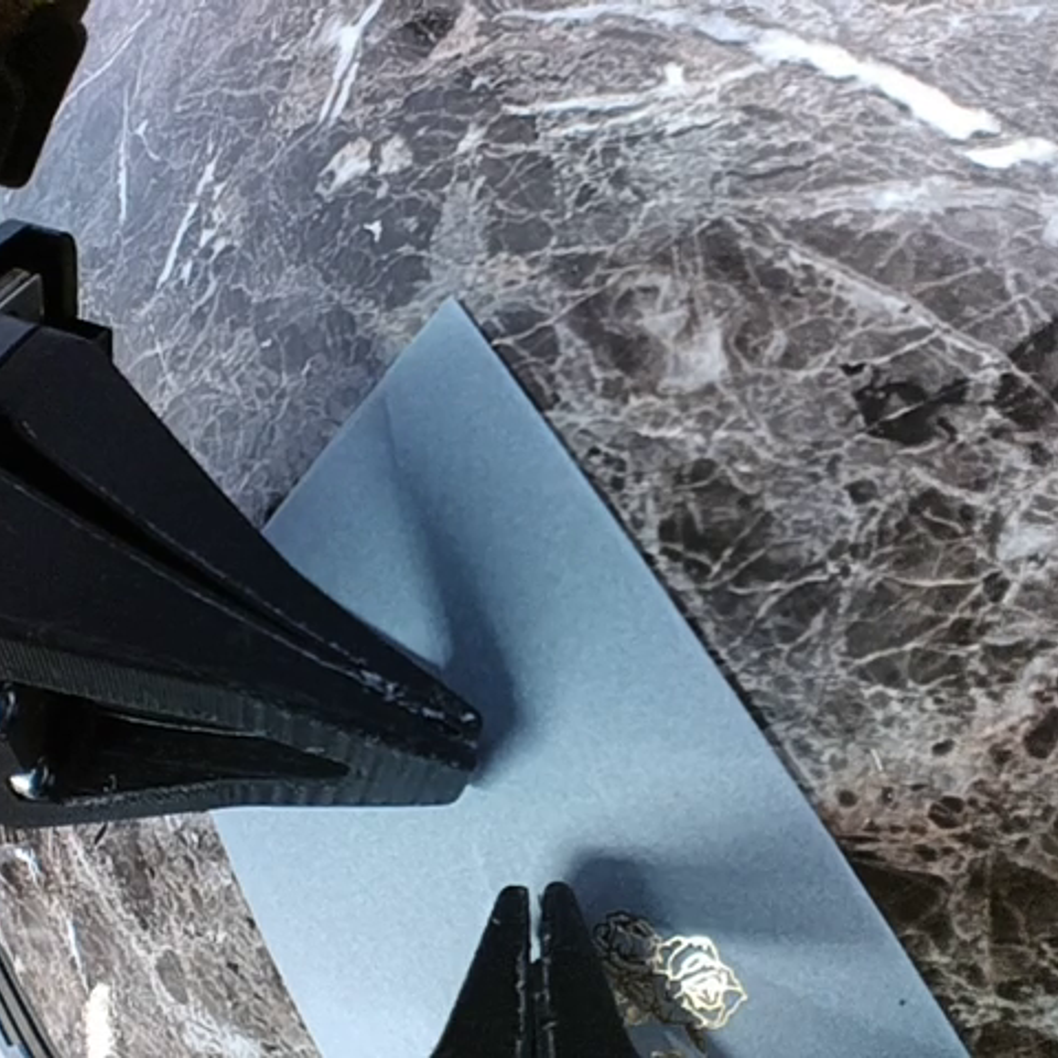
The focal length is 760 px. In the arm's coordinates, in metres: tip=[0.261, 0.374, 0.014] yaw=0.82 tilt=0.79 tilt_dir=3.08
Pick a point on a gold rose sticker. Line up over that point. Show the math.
Gold rose sticker: pixel (673, 981)
Spot straight below the gripper: (556, 902)
Error right in the picture ~ 0.020 m
Error up in the picture ~ -0.008 m
Picture right, in the arm's axes = (cos(yaw), sin(yaw)) = (cos(0.82), sin(0.82)) = (0.682, 0.731)
Picture up, in the arm's axes = (-sin(yaw), cos(yaw)) = (-0.731, 0.682)
Move = error right * picture right + error up * picture up = 0.020 * (0.682, 0.731) + (-0.008) * (-0.731, 0.682) = (0.019, 0.009) m
New position = tip + move = (0.261, 0.374) + (0.019, 0.009) = (0.280, 0.383) m
Length of the move = sqrt(0.019**2 + 0.009**2) = 0.021 m
Lined up before the move (within 0.02 m)? 0.021 >= 0.02, so no
